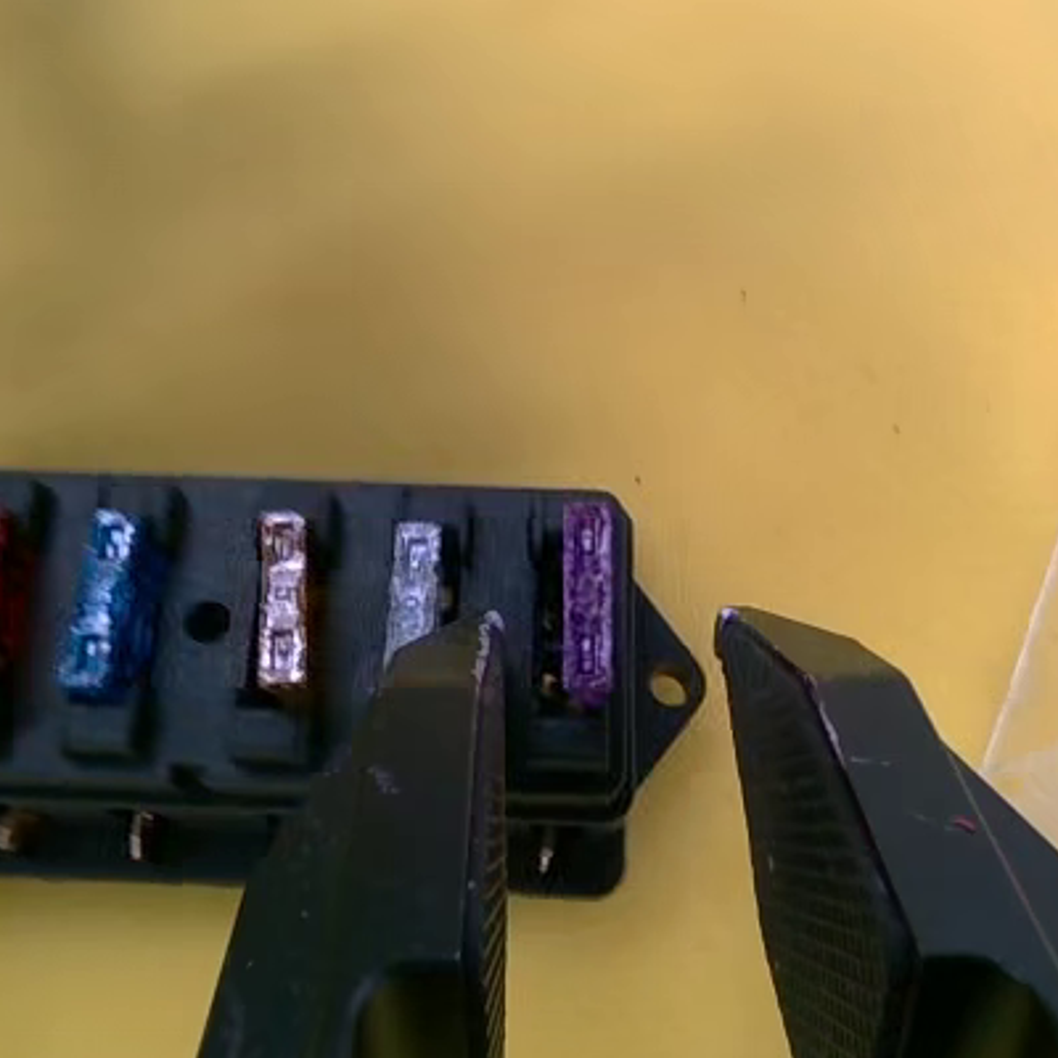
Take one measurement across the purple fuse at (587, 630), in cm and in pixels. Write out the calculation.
Physical size ≈ 2.3 cm
Opposite edges: (587, 501), (587, 704)
Apparent size = 704 - 501 = 203 px
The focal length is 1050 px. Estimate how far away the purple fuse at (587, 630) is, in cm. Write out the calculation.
Depth = focal length · physical size / apparent size = 1050 · 2.3 / 203 = 11.9 cm
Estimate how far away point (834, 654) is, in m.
0.085
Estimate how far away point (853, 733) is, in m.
0.071
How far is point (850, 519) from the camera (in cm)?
14.5
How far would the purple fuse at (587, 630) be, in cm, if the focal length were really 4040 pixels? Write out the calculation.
Depth = focal length · physical size / apparent size = 4040 · 2.3 / 203 = 45.8 cm
